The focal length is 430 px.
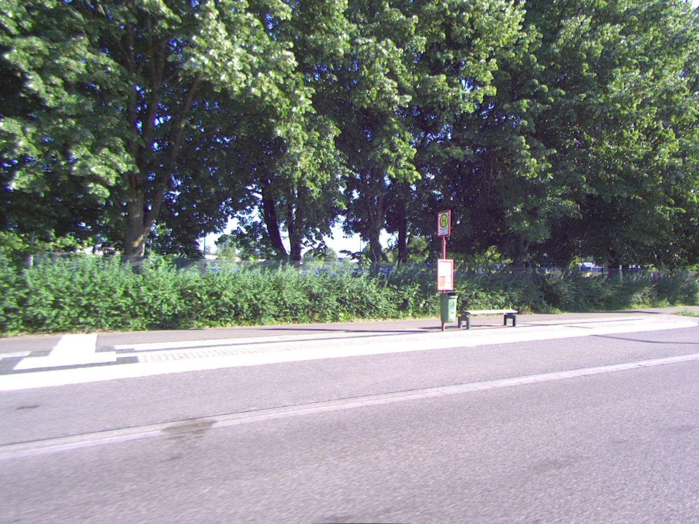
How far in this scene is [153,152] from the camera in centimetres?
1290

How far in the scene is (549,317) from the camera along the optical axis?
1417 cm

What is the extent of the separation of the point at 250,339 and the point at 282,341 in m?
0.77

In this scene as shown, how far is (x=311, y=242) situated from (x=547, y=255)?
16379mm

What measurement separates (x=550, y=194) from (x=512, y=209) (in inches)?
113

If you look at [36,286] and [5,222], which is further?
[5,222]

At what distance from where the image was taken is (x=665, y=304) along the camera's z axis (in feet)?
69.6

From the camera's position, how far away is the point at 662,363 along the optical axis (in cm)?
801

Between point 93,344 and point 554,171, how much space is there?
601 inches

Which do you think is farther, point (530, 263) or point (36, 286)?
point (530, 263)

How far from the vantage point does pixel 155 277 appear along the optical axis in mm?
11074

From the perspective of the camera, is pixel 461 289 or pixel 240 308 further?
pixel 461 289

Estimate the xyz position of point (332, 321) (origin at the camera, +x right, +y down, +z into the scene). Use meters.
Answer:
(-0.48, 1.62, 12.23)

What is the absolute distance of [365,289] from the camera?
13.5m

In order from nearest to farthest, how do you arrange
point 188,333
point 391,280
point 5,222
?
point 188,333
point 5,222
point 391,280

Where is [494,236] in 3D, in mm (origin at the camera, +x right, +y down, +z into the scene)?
(7746, -1284, 22682)

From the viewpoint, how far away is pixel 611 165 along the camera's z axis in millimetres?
15501

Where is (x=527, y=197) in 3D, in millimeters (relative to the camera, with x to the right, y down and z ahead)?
(6334, -2196, 15028)

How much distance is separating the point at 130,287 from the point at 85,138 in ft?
11.1

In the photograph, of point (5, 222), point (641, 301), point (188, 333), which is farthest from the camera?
point (641, 301)

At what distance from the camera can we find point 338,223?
29.7 m

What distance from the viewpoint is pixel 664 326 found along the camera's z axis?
13.0 metres

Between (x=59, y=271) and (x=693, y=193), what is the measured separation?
2195 centimetres
